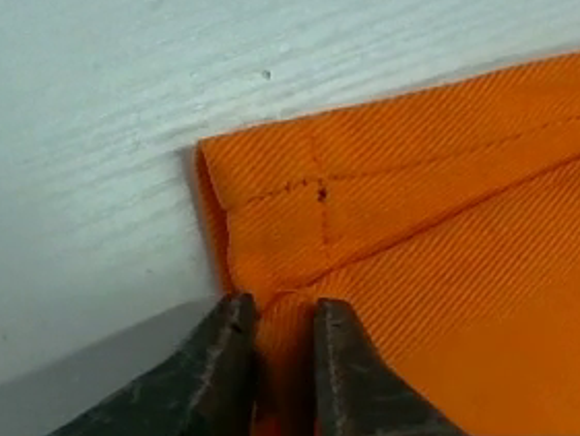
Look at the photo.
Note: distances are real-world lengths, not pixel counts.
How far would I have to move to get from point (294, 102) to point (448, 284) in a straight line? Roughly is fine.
Roughly 5 centimeters in a straight line.

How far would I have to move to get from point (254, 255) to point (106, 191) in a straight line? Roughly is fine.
Roughly 3 centimeters in a straight line.

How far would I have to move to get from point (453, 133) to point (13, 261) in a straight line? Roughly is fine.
Roughly 9 centimeters in a straight line.

